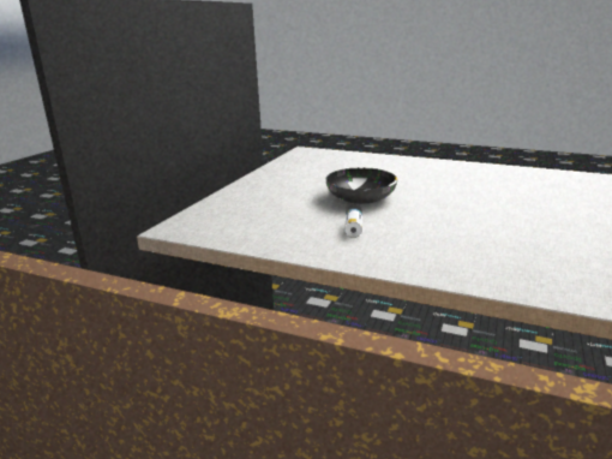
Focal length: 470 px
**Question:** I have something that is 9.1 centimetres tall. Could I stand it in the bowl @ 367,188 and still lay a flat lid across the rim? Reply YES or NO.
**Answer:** NO.

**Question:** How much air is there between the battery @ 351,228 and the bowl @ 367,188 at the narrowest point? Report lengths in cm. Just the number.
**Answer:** 6.0

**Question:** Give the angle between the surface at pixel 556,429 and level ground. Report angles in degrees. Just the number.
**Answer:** 90

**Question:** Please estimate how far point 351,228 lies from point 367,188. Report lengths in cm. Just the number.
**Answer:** 24.9

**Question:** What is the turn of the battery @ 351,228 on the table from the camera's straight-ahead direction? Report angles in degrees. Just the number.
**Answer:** 7

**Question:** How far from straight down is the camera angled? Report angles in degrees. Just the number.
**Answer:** 65

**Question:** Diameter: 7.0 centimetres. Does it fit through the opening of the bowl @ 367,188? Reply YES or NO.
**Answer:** YES.

